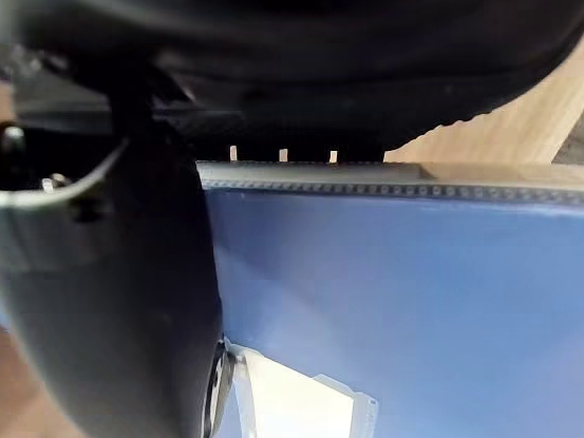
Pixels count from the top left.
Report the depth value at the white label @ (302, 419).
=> about 86 mm
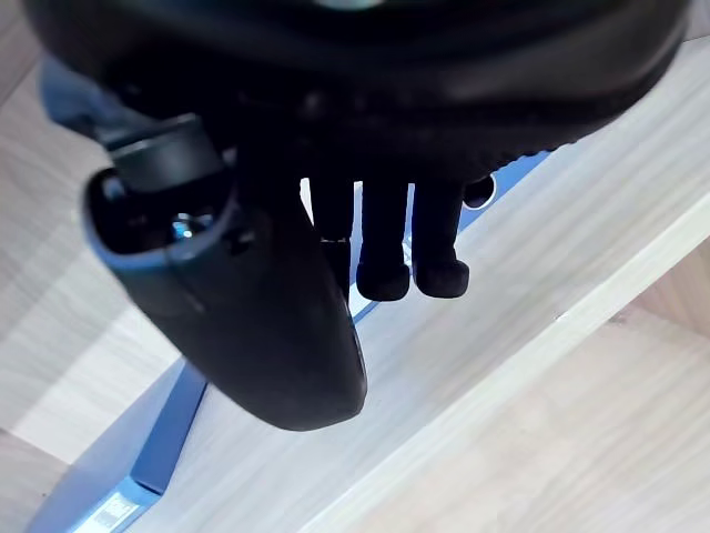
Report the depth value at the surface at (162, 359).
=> about 469 mm
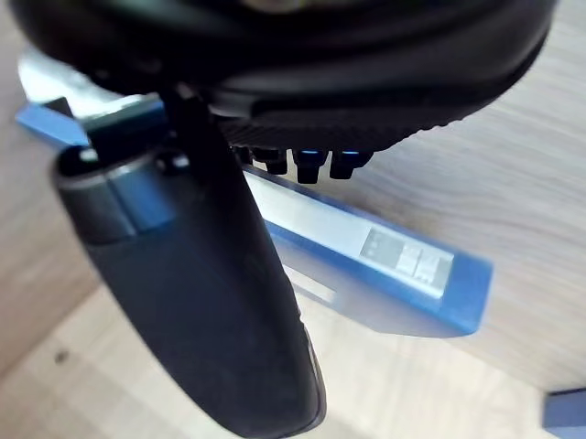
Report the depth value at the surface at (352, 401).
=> about 322 mm
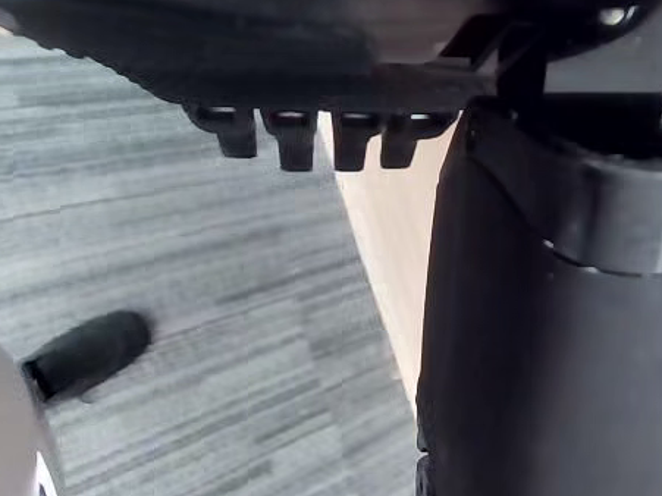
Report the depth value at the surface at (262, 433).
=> about 579 mm
